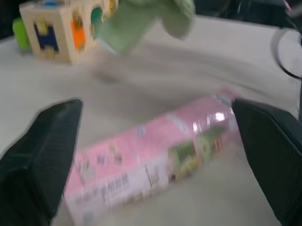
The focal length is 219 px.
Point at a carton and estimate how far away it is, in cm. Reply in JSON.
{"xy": [152, 155], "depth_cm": 21.5}
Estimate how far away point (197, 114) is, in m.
0.259
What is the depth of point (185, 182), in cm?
24.5
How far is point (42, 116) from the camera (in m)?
0.076
